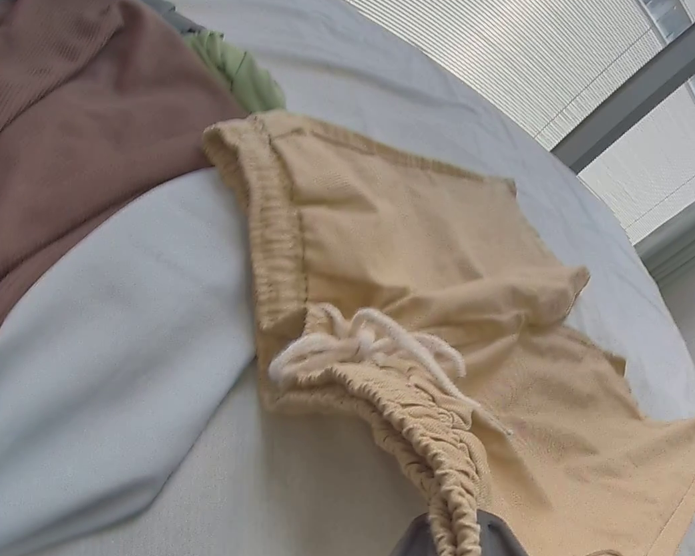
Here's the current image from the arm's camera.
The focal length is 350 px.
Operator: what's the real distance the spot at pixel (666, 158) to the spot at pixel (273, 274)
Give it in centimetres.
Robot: 182.3 centimetres
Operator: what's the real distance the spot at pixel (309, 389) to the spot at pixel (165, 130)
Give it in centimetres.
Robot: 17.8 centimetres
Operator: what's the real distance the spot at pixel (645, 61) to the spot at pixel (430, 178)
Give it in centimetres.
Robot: 142.0 centimetres
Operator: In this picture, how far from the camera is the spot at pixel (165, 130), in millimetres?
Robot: 202 millimetres
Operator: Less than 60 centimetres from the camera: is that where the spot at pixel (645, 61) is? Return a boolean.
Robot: false
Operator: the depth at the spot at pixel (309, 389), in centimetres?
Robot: 12.8 centimetres
